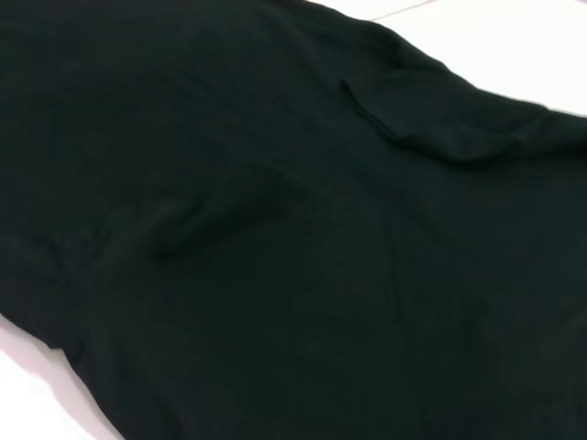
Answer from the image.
farther of the shirt @ (294, 237) and pixel (481, 203)	pixel (481, 203)
distant one of pixel (38, 343), pixel (405, 133)	pixel (405, 133)
measured depth of pixel (345, 207)	13.8 inches
estimated 3D distance, pixel (526, 225) to the shirt @ (294, 237)	6.1 inches
